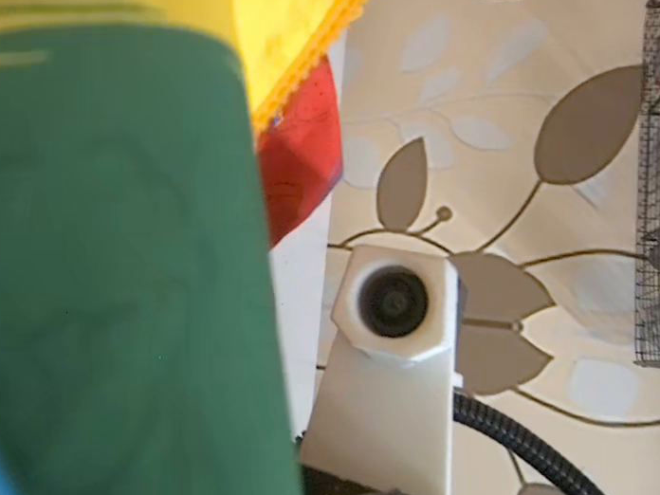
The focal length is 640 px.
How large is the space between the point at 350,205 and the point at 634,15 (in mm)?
364

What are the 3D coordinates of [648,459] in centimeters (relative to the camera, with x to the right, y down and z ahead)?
(31.1, 20.3, 74.2)

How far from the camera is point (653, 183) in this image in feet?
2.27

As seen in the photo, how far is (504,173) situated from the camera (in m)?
0.81

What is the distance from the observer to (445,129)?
2.698ft

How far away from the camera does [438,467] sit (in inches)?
8.34

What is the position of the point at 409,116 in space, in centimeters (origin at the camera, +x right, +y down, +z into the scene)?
(8.7, -15.2, 83.0)

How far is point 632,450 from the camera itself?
74.4 cm

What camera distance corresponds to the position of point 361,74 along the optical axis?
0.84m

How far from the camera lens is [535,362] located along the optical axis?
77.1 cm

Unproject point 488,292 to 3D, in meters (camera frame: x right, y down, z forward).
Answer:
(0.169, 0.048, 0.788)

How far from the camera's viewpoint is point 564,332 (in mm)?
772

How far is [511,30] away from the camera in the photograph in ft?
2.72
